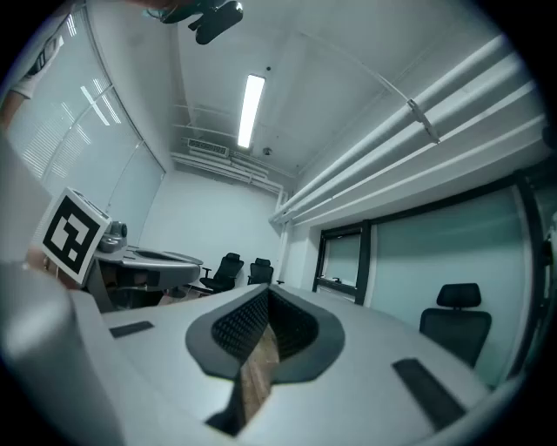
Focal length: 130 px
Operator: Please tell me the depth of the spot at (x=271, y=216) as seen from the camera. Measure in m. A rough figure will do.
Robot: 2.94 meters
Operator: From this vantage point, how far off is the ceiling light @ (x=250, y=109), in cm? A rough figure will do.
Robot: 134 centimeters
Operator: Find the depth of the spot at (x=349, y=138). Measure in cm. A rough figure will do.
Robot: 163 centimeters
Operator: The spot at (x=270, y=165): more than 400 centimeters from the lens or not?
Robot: no
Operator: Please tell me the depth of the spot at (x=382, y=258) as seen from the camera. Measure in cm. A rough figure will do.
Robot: 121 centimeters
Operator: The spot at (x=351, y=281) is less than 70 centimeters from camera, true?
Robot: no
